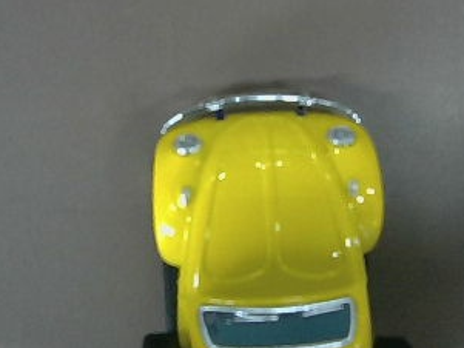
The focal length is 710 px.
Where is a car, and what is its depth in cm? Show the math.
Position in the image: (268, 185)
Edge pixels: (178, 291), (367, 291)
Size in the image = 367 - 178 = 189 px
Physical size ≈ 3.6 cm
Distance = focal length · physical size / size in the image = 710 · 3.6 / 189 = 13.5 cm
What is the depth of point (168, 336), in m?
0.15
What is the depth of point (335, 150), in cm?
14.4
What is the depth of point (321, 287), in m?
0.14
